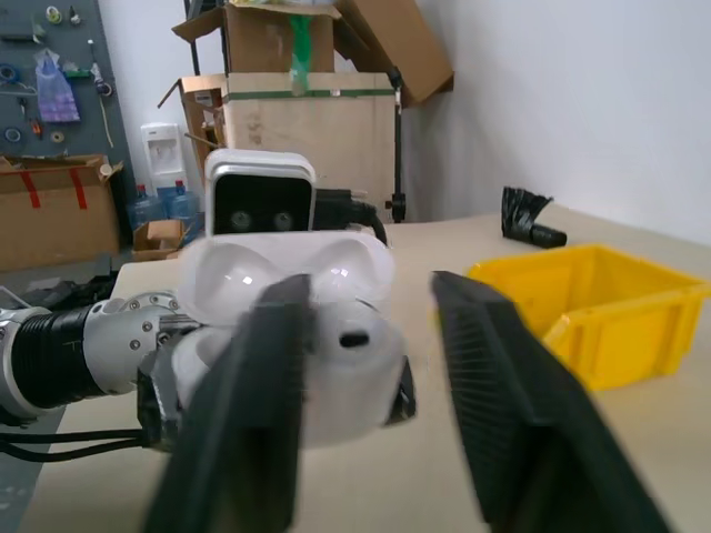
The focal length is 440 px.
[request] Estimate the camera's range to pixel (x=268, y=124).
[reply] 114.5 centimetres, roughly.
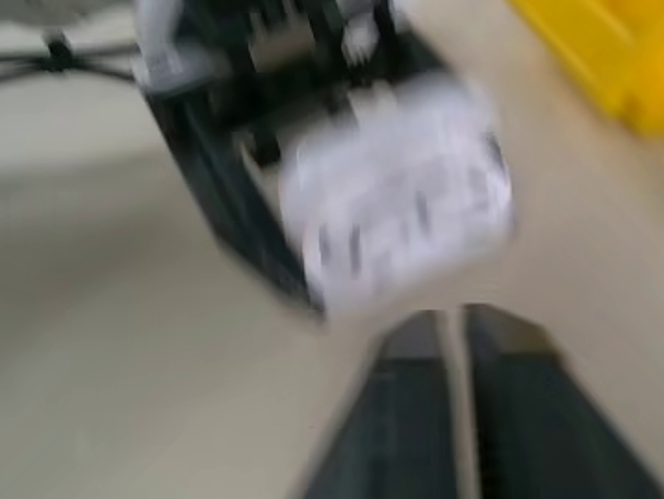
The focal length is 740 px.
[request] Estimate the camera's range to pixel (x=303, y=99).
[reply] 23.9 centimetres, roughly.
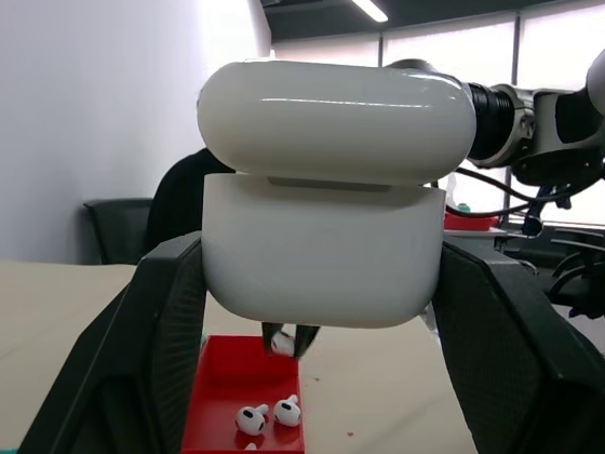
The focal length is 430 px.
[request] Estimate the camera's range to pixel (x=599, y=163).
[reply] 34.6 centimetres, roughly.
